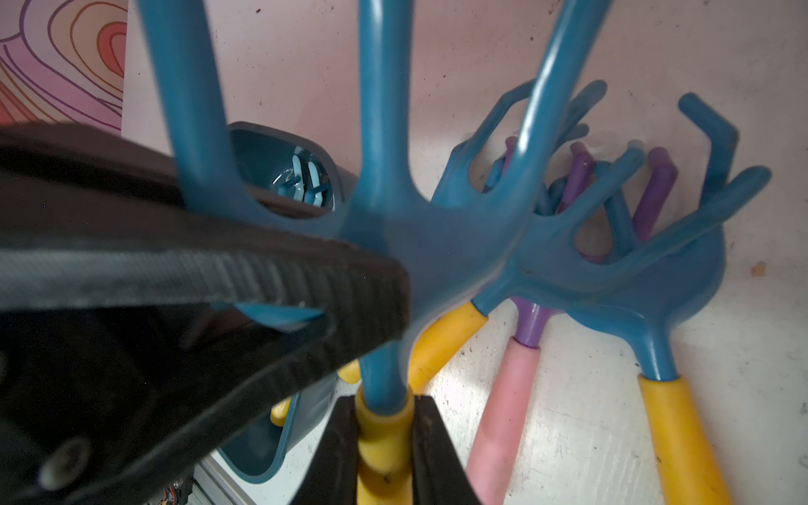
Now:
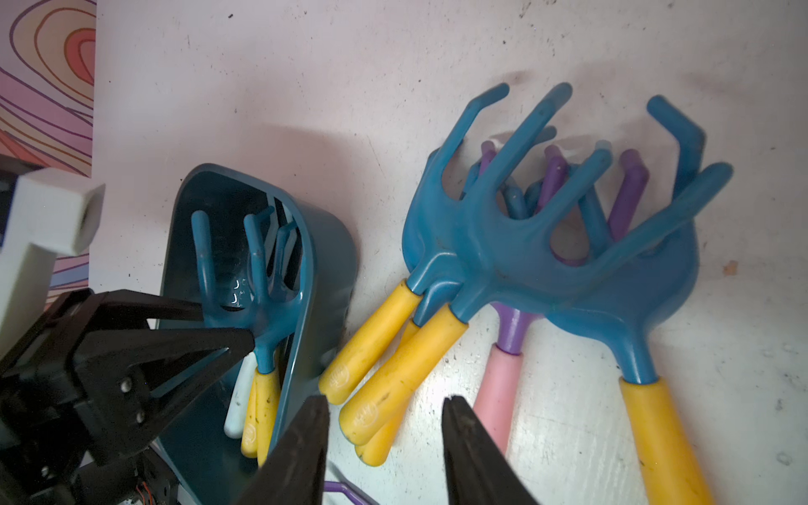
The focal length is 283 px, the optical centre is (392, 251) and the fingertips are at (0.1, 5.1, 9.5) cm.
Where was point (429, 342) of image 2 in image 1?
[448, 332]
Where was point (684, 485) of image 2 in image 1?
[701, 482]
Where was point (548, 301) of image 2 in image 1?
[569, 297]
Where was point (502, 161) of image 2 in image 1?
[530, 156]
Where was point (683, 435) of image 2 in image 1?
[702, 434]
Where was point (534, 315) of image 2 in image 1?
[554, 310]
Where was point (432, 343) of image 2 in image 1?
[451, 334]
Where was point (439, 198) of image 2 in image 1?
[464, 191]
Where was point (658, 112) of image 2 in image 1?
[691, 110]
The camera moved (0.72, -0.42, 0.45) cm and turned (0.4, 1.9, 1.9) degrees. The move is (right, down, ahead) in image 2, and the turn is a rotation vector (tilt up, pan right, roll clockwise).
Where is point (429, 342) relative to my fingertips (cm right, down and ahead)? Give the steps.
Same point in image 1: (448, 332)
Lens distortion: small
Without the rotation = (448, 332) rotated by (-0.4, -1.9, -1.9) degrees = (441, 332)
Parallax in x = 441 - 429 = 12 px
Pixels from centre = 441 - 392 = 49 px
Depth = (focal length × move right - pixels from centre × move ahead) / parallax = (283 × 0.72 - 49 × 0.45) / 12 = (203.76 - 22.05) / 12 = 181.71 / 12 = 15.1 cm
Right of the camera ≈ 2.0 cm
Down from the camera ≈ 4.6 cm
Offset = (right, down, depth) - fingertips = (2.0, 4.6, 15.1) - (0.1, 5.1, 9.5) = (1.9, -0.5, 5.6) cm
Would the fingertips close on that exact spot? no
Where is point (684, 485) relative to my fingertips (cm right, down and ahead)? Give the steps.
Same point in image 1: (701, 482)
Lens distortion: small
Without the rotation = (701, 482) rotated by (-0.4, -1.9, -1.9) degrees = (690, 467)
Parallax in y = 467 - 485 = -18 px
Pixels from centre = 467 - 251 = 216 px
Depth = (focal length × move down - pixels from centre × move ahead) / parallax = (283 × (-0.42) - 216 × 0.45) / (-18) = (-118.86 - 97.2) / (-18) = -216.06 / (-18) = 12.0 cm
Right of the camera ≈ 12.4 cm
Down from the camera ≈ 9.2 cm
Offset = (right, down, depth) - fingertips = (12.4, 9.2, 12.0) - (0.1, 5.1, 9.5) = (12.3, 4.1, 2.5) cm
Would the fingertips close on that exact spot? no
